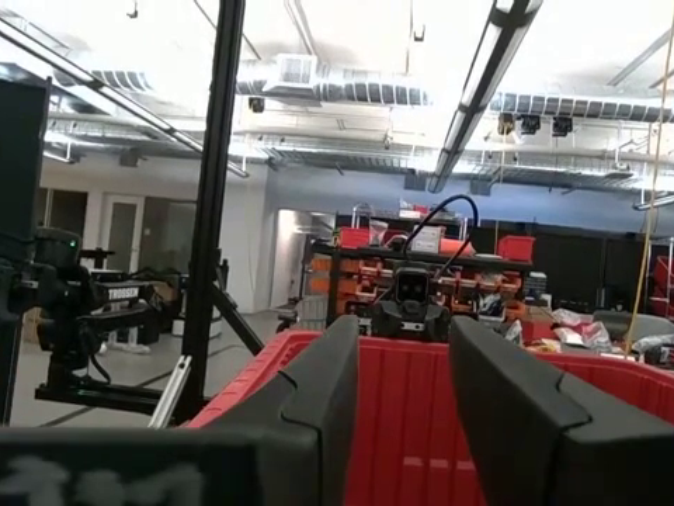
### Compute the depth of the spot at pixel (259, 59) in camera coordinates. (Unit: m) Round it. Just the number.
3.7

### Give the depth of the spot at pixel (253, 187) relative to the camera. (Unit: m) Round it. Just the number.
5.5

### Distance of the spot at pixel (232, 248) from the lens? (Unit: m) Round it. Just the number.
5.4

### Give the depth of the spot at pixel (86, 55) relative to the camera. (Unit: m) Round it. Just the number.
3.7

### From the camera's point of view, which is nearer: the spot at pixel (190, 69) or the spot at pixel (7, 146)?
spot at pixel (7, 146)

